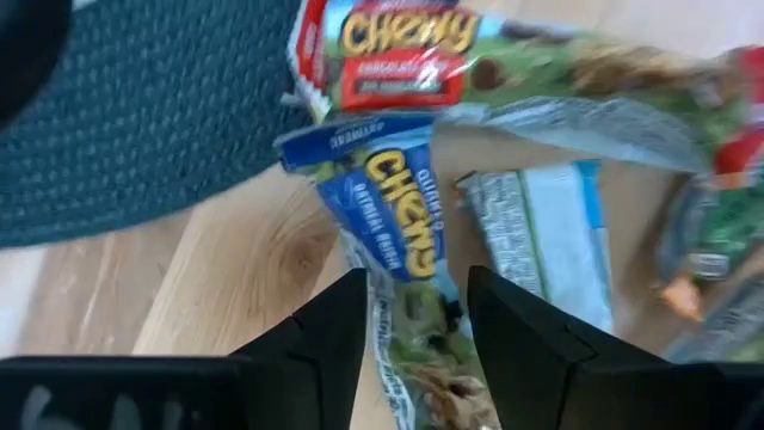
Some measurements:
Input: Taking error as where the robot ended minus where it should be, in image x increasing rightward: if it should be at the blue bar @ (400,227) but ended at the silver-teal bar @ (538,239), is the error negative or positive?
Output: Positive
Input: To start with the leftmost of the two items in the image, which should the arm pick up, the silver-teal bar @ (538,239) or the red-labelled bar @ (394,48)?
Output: The red-labelled bar
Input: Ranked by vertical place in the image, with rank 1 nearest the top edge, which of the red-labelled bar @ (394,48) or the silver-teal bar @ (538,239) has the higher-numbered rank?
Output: The silver-teal bar
